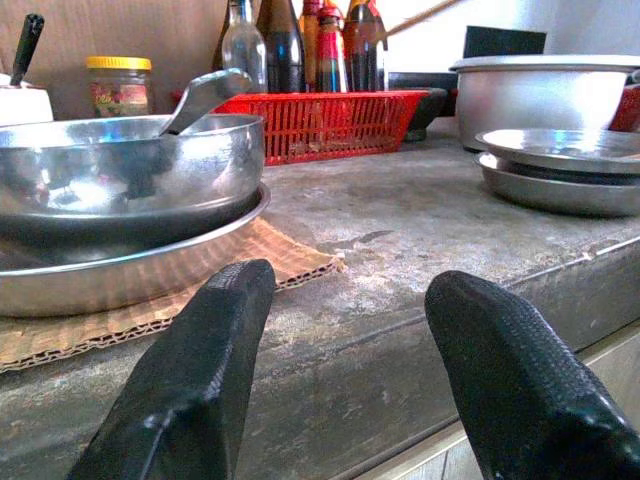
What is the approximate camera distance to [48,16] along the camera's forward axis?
1.692 feet

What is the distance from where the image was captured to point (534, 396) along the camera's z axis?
60 mm

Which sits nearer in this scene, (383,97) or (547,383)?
(547,383)

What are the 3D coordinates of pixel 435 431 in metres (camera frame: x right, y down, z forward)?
(0.059, 0.102, 0.217)

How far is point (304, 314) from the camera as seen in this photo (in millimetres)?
180

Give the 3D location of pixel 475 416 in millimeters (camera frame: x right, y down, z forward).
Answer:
(29, 33, 77)

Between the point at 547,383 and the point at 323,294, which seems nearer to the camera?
the point at 547,383

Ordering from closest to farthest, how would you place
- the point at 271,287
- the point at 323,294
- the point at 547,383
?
1. the point at 547,383
2. the point at 271,287
3. the point at 323,294

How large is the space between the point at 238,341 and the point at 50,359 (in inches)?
4.17

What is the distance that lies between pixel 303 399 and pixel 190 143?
109 mm

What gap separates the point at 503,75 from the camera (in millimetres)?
513

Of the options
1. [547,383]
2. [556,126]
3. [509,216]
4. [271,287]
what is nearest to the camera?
[547,383]

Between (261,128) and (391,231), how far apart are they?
0.397 feet

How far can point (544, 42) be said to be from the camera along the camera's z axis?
980 mm

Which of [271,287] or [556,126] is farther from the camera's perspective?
[556,126]

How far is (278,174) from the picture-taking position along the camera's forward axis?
0.45 meters

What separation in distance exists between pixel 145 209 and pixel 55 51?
20.49 inches

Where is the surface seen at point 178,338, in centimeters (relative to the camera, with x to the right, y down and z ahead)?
(-2.4, 1.6, 6.7)

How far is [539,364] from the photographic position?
0.06 meters

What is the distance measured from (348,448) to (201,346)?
0.479 feet

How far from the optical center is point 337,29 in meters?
0.52

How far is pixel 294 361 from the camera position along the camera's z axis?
0.504 ft

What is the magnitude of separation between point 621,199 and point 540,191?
0.05 meters
